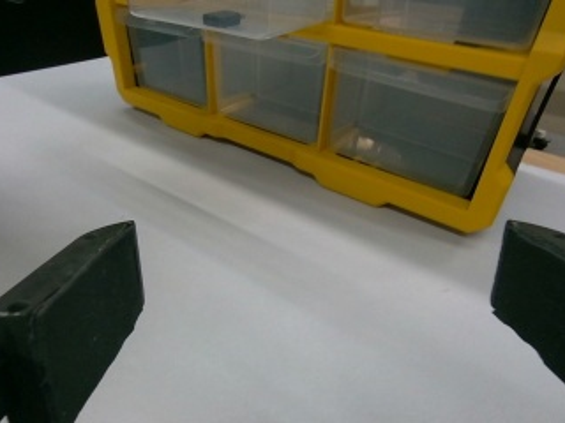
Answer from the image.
Distance from the surface at (x=368, y=78) to the surface at (x=376, y=237), in millimetres?
Answer:
106
Give me the depth of the surface at (x=39, y=126). [millimetres]
Answer:
383
the depth at the surface at (x=308, y=282), in millimetres?
Answer:
223
Q: distance between the surface at (x=80, y=296) and the surface at (x=539, y=258), in millimetres?
Answer:
91
How far does the camera sit from the surface at (x=80, y=296), in millimetres?
Answer:
66
What is the distance between the camera and the surface at (x=539, y=258), in millimetres?
Answer:
80
